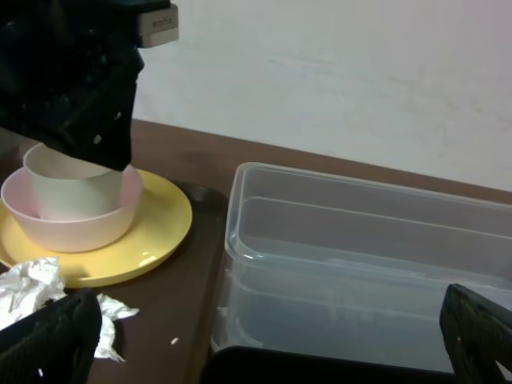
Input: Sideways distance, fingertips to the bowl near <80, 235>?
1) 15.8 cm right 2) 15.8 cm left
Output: 2)
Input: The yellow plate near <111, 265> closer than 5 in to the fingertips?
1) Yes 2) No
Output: 2)
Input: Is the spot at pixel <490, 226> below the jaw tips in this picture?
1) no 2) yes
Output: 1)
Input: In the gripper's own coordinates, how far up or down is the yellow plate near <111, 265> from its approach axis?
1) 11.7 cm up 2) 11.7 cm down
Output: 2)
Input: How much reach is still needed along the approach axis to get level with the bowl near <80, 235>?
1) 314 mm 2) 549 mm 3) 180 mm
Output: 3)
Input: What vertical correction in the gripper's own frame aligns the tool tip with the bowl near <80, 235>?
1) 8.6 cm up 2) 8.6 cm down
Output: 2)
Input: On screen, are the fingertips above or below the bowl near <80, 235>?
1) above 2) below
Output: 2)
